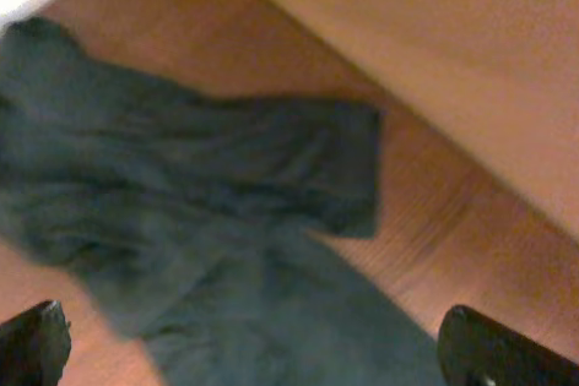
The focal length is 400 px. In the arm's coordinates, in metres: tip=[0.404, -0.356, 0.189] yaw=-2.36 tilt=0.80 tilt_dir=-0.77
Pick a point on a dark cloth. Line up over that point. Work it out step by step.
Dark cloth: at (160, 186)
Going straight down, the gripper lands at: (259, 330)
Error right in the image ≈ -0.080 m
Error up in the image ≈ 0.106 m
Image right, in the arm's axes = (cos(yaw), sin(yaw)) = (cos(-2.36), sin(-2.36)) = (-0.710, -0.704)
Image up, in the arm's axes = (-sin(yaw), cos(yaw)) = (0.704, -0.710)
Move = error right * image right + error up * image up = -0.080 * (-0.710, -0.704) + 0.106 * (0.704, -0.710) = (0.131, -0.019) m
New position = tip + move = (0.404, -0.356) + (0.131, -0.019) = (0.535, -0.375) m
Length of the move = sqrt(0.131^2 + (-0.019)^2) = 0.132 m
Lined up before the move (within 0.02 m)? 0.132 >= 0.02, so no
